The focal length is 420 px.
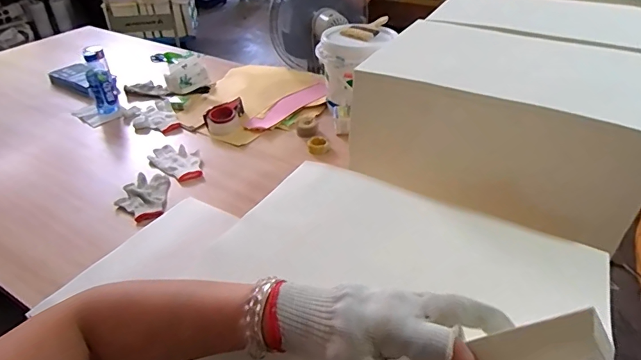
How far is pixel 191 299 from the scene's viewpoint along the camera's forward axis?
0.35m

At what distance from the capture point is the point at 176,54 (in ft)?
5.98

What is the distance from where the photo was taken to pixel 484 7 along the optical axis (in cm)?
86.7

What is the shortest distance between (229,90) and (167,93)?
248mm

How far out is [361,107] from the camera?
0.60 metres

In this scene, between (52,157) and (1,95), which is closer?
(52,157)

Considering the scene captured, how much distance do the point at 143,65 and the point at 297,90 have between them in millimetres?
732

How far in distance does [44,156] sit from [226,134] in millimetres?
605

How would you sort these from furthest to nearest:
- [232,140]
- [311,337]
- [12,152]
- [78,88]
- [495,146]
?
[78,88], [12,152], [232,140], [495,146], [311,337]

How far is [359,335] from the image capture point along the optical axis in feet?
0.99

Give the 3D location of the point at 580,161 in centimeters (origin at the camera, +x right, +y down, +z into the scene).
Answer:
(30.6, -2.1, 49.8)

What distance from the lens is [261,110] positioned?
55.74 inches

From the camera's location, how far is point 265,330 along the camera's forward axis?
0.32 m

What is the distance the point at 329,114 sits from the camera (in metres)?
1.43

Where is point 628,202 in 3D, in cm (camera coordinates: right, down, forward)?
(34.6, 2.6, 47.6)

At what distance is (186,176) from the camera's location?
1153 millimetres

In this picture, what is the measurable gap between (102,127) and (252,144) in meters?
0.51

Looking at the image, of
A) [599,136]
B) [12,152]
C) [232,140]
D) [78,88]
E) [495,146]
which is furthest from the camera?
[78,88]

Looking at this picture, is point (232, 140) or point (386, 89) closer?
point (386, 89)

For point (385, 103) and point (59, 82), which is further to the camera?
point (59, 82)

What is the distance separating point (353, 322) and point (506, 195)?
1.128 feet

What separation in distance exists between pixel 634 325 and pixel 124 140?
2.02 m

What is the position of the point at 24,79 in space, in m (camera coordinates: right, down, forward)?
(-1.175, -0.398, 1.679)
